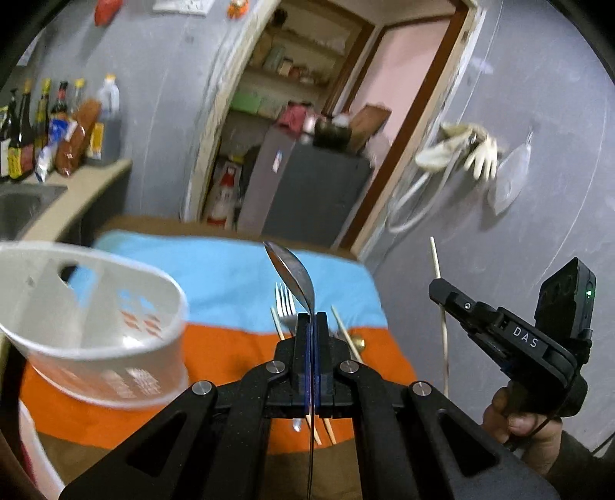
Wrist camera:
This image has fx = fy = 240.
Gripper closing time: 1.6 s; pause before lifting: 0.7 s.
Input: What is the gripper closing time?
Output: The gripper closing time is 1.6 s.
Input: Hey, which is nearer the camera, the steel spoon @ x=293, y=273 or the dark cabinet @ x=308, y=196?
Output: The steel spoon
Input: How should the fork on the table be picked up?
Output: By the handle, away from the tines.
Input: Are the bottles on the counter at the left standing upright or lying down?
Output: The bottles are standing upright.
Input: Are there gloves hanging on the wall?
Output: Yes, pale gloves are hanging on the wall.
